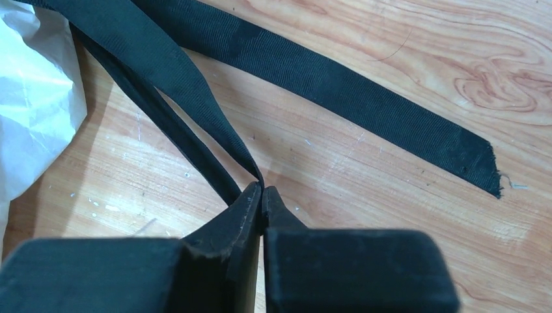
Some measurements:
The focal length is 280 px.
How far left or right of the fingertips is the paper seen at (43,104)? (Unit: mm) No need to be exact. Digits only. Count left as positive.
114

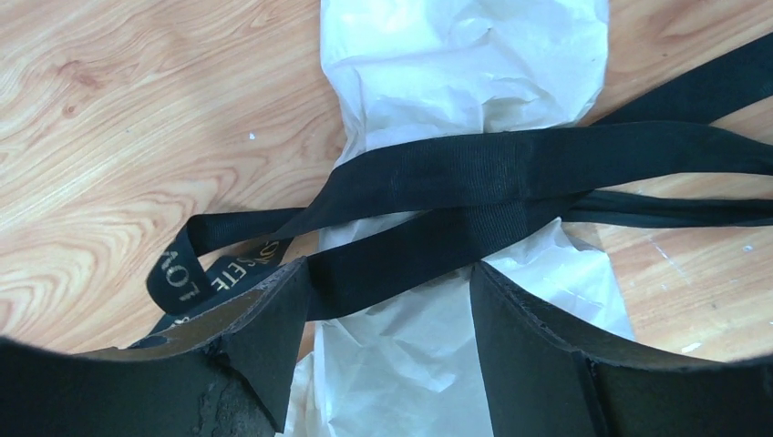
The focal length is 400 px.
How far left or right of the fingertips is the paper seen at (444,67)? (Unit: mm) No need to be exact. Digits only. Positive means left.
-20

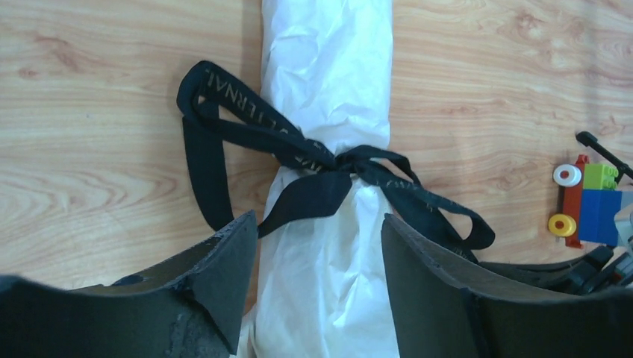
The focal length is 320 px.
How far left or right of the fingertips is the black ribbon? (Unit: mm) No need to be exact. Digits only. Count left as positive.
5

